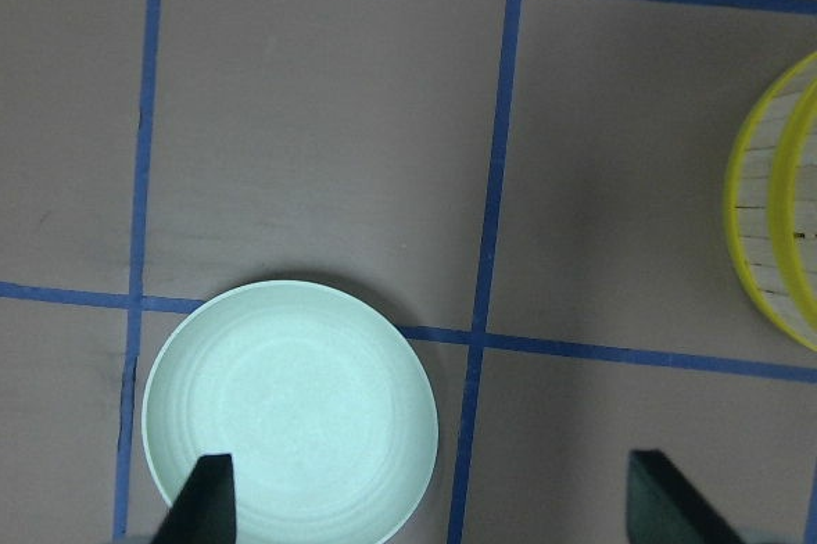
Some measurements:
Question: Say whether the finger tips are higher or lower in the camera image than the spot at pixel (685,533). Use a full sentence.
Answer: The finger tips are higher in the camera image.

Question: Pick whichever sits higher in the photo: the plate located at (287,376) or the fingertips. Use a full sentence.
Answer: The plate located at (287,376) is higher in the photo.

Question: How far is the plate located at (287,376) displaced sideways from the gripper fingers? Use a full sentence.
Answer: The lateral shift required before the jaws line up with the plate located at (287,376) is 76 mm to the left.

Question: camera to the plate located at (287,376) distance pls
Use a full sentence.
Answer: Seen from the camera, the plate located at (287,376) lies at a depth of 453 mm.

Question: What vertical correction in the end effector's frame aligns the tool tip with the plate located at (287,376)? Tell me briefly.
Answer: Shift 72 mm down.

